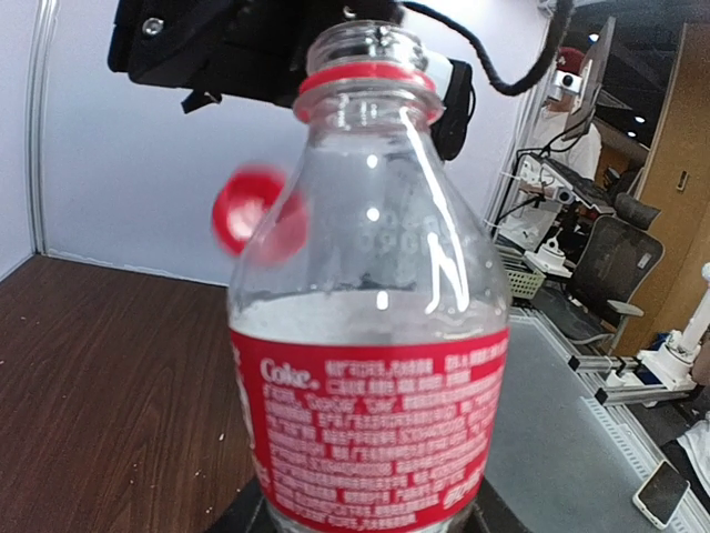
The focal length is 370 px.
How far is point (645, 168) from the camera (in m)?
2.207
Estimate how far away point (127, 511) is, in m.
0.272
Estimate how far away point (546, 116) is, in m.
0.680
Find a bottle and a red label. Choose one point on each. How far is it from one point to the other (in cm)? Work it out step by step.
Bottle: pixel (368, 291), depth ~ 5.2 cm
Red label: pixel (371, 438), depth ~ 5.0 cm
Gap across the image ~ 2.1 cm
Depth gap = 5.2 - 5.0 = 0.2 cm
Straight-line distance = sqrt(gap across the image**2 + depth gap**2) = sqrt(2.1**2 + 0.2**2) = 2.1 cm
